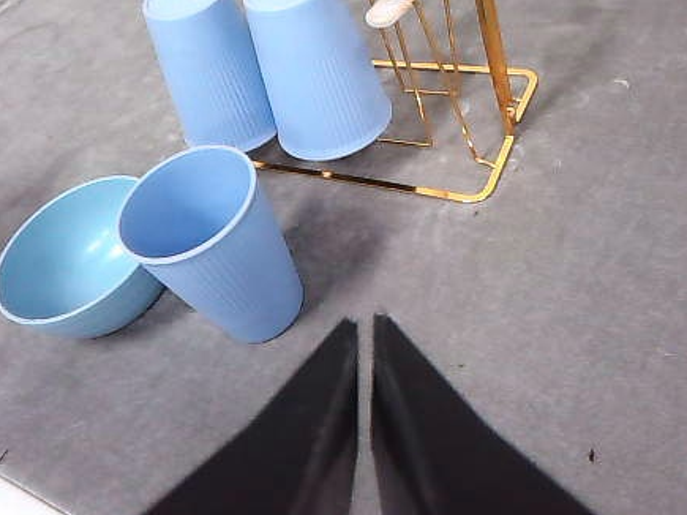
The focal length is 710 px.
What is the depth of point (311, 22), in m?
0.421
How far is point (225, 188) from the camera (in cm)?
41.7
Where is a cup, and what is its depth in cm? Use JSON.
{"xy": [196, 221], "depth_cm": 42.7}
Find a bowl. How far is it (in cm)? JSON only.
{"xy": [70, 280], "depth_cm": 50.7}
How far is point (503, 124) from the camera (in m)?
0.502
